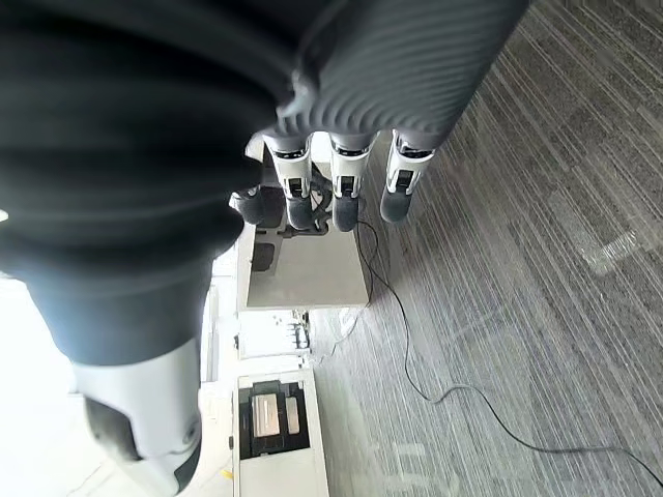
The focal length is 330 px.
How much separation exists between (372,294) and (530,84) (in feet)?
3.828

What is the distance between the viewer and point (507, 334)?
903 mm

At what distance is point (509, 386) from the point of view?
35.49 inches

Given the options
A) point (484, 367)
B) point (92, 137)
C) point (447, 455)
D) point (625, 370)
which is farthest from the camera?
point (447, 455)

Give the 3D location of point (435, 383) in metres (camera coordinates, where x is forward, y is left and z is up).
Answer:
(1.233, -0.457, -0.445)

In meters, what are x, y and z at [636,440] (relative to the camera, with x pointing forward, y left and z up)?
(0.607, -0.616, -0.333)

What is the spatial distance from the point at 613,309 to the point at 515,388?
0.344m

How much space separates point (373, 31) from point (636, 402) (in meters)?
0.868

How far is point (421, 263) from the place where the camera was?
1.314 meters

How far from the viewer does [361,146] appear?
0.388 ft

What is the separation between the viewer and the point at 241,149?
0.221ft

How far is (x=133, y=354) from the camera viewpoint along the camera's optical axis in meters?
0.062

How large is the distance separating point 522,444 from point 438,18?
1.086 meters

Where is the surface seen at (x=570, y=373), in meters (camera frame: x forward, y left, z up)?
(0.737, -0.581, -0.243)

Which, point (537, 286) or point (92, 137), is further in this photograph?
point (537, 286)

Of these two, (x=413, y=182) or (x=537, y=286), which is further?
(x=537, y=286)

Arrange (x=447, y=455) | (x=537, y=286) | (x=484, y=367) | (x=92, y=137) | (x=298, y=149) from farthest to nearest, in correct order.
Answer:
(x=447, y=455) → (x=484, y=367) → (x=537, y=286) → (x=298, y=149) → (x=92, y=137)

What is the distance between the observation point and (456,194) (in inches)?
43.41

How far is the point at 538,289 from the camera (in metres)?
0.810

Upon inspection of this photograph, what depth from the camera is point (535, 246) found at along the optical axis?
0.814 metres

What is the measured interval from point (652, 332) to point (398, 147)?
77.3cm

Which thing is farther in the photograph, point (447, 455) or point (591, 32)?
point (447, 455)

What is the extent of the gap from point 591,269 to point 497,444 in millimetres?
573
